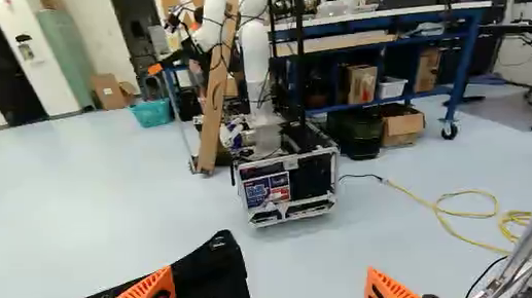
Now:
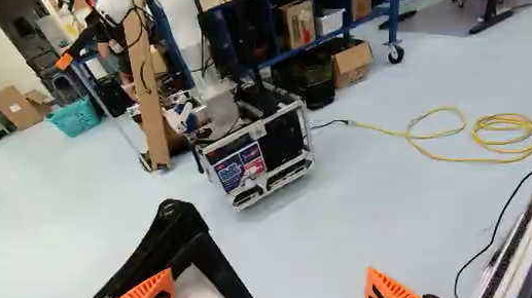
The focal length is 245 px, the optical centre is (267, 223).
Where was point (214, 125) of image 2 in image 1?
[256, 149]
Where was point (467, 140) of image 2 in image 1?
[493, 227]
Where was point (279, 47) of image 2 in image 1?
[338, 99]
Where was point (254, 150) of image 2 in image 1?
[283, 179]
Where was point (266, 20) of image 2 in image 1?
[332, 74]
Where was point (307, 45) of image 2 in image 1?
[364, 103]
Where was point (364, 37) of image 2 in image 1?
[421, 109]
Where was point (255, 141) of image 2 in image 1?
[286, 171]
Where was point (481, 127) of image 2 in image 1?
[511, 220]
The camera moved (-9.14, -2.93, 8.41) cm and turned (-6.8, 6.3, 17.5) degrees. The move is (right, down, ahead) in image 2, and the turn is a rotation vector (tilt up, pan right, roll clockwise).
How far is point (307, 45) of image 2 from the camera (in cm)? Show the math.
Same point in image 1: (364, 103)
Lens distortion: small
With the camera's turn undone = (364, 103) rotated by (6.8, -6.3, -17.5) degrees = (294, 48)
Disparity in x = 294 − 307 = -13 px
Pixels from centre = 294 − 267 = 27 px
Depth = (focal length × move right − pixels from centre × move ahead) / disparity = (245 × (-9.14) − 27 × 8.41) / (-13) = (-2239.3 − 227.07) / (-13) = -2466.37 / (-13) = 189.7 cm
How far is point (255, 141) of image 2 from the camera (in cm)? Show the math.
Same point in image 1: (286, 171)
Lens distortion: small
With the camera's turn undone = (286, 171) rotated by (6.8, -6.3, -17.5) degrees = (238, 141)
Disparity in x = 238 − 255 = -17 px
Pixels from centre = 238 − 267 = -29 px
Depth = (focal length × move right − pixels from centre × move ahead) / disparity = (245 × (-9.14) − (-29) × 8.41) / (-17) = (-2239.3 − (-243.89)) / (-17) = -1995.41 / (-17) = 117.4 cm
